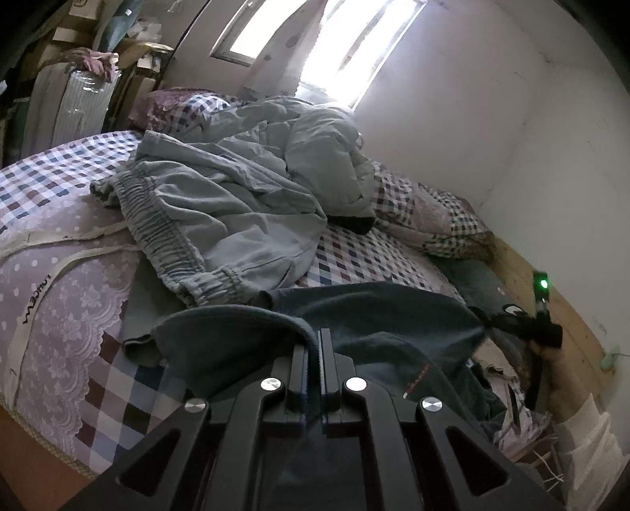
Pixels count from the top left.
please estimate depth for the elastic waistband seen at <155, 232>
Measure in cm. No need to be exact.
23
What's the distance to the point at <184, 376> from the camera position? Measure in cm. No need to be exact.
12
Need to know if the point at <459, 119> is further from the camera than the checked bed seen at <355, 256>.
Yes.
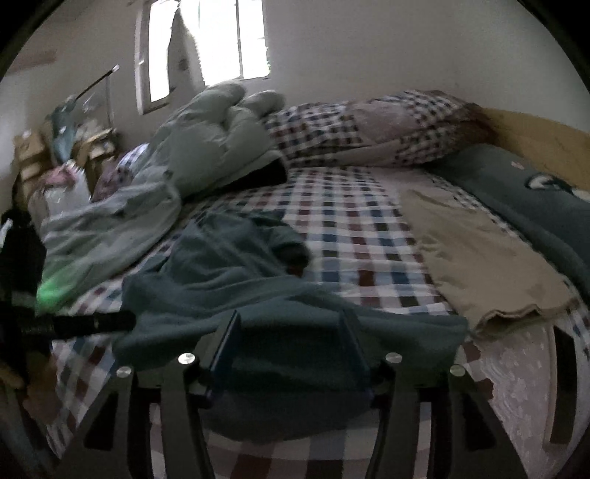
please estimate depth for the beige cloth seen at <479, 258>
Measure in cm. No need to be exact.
27
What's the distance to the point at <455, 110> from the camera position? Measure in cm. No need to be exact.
56
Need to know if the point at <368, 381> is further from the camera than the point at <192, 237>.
No.
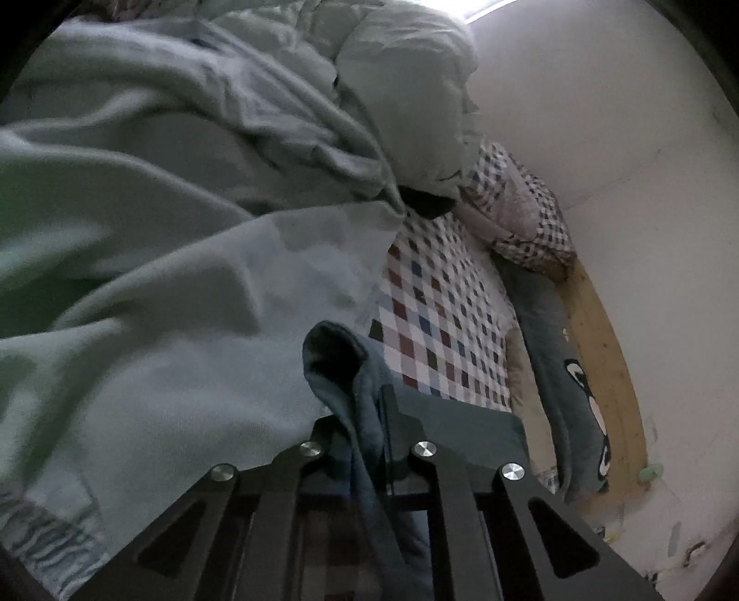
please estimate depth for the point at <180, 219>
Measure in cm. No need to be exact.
12
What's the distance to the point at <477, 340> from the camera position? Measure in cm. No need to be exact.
49
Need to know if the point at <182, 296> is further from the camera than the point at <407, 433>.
Yes.
